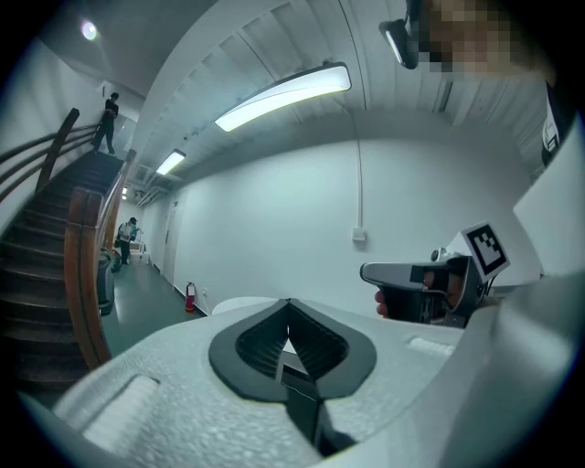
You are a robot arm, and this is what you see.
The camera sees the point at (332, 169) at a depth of 113 cm.
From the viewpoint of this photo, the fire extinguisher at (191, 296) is 168 cm away.
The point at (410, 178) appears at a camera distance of 83 cm.
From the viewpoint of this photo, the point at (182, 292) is 207 cm away.
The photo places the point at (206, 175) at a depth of 223 cm.
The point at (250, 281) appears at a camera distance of 134 cm.
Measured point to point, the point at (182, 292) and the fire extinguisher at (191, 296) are 71 cm apart.
